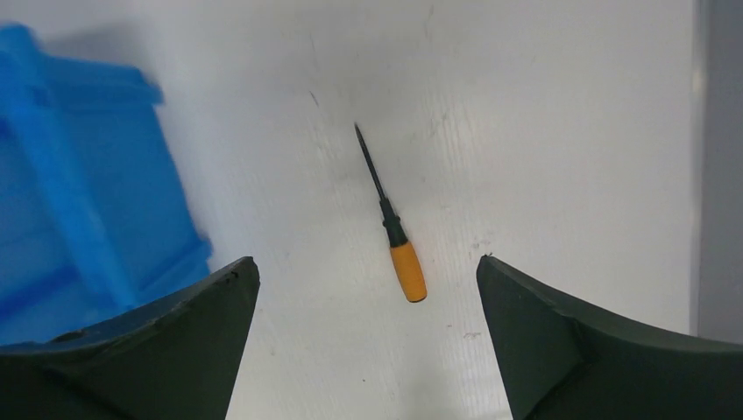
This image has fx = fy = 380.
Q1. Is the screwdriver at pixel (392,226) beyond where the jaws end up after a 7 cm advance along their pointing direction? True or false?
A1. True

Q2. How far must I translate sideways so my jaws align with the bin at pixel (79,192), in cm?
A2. left by 17.1

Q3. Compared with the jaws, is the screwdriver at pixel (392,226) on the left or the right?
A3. right

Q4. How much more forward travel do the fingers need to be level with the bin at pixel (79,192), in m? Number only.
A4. 0.068

